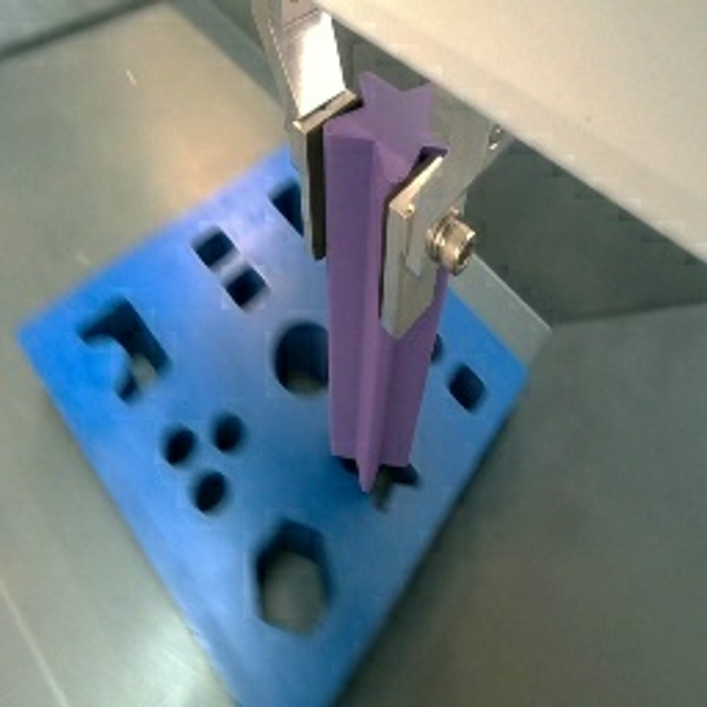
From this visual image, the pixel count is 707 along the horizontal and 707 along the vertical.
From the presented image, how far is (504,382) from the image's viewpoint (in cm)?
28.8

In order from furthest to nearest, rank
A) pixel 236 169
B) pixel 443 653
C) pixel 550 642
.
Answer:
pixel 236 169
pixel 443 653
pixel 550 642

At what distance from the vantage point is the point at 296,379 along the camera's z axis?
0.31 m

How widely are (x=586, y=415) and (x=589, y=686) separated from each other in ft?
0.46

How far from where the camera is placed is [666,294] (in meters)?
0.31

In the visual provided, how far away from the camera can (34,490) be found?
0.26m

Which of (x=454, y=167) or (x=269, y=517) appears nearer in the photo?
(x=454, y=167)

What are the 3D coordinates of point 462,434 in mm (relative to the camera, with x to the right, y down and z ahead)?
(73, 38, 267)

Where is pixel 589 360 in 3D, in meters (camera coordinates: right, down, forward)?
(0.181, 0.004, 0.318)

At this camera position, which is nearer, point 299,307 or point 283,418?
point 283,418

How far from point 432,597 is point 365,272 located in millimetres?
167

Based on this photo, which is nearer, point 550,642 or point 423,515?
point 550,642

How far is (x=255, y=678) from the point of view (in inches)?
7.81

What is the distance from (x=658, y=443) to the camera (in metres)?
0.24

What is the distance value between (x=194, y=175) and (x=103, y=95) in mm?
120

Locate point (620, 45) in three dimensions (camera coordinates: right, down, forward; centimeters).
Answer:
(3.9, -3.3, 6.0)

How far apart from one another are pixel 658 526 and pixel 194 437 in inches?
9.54

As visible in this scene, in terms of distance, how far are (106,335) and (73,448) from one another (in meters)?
0.06

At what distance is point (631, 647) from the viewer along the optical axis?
181 millimetres

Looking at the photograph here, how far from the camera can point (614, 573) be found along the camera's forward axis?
0.673ft

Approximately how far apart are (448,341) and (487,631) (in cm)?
13.6

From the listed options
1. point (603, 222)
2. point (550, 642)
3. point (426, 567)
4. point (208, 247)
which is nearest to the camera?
point (550, 642)

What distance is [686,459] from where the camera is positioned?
0.23 meters
